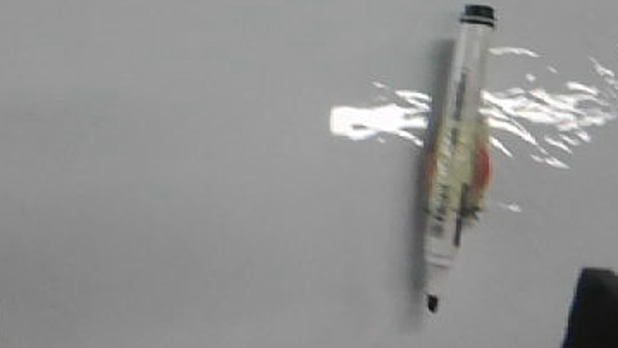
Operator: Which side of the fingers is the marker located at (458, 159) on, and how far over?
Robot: 7.9 centimetres to the right
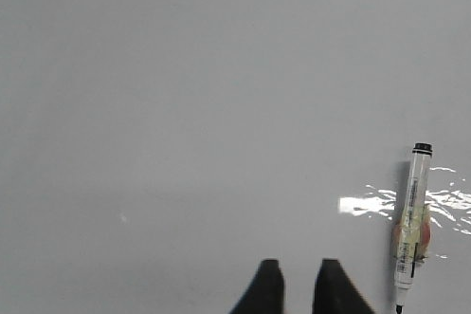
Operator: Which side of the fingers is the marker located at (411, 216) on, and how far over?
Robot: 9.2 centimetres to the right
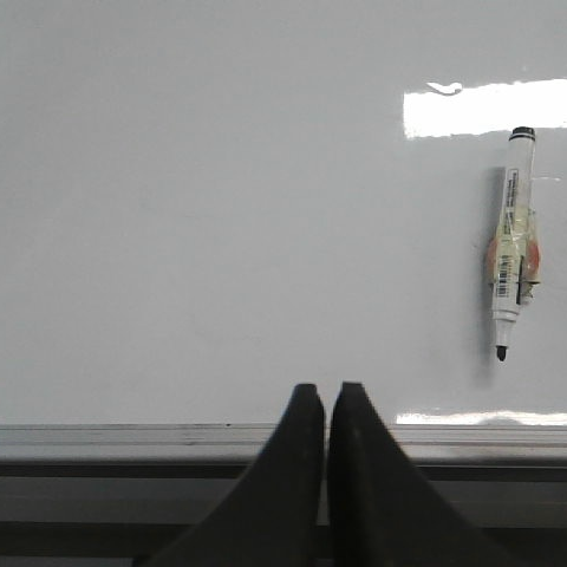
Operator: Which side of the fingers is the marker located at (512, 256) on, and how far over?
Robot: 10.4 centimetres to the right
